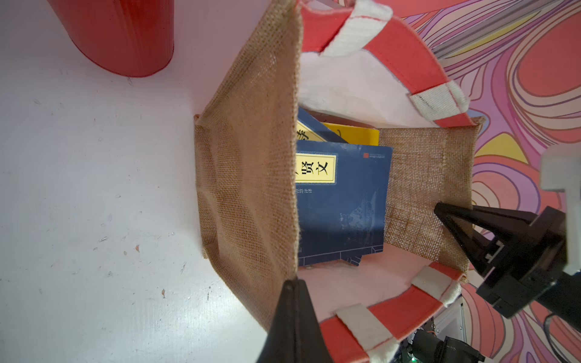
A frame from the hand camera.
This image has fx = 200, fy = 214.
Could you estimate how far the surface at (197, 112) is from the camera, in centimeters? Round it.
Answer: 29 centimeters.
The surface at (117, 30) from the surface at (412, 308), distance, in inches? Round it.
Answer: 14 inches.
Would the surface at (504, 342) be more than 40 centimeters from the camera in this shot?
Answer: Yes.
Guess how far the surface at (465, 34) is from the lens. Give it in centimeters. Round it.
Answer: 63 centimeters.
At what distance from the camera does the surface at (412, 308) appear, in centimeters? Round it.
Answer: 19 centimeters.
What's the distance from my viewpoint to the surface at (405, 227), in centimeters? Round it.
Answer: 29 centimeters.
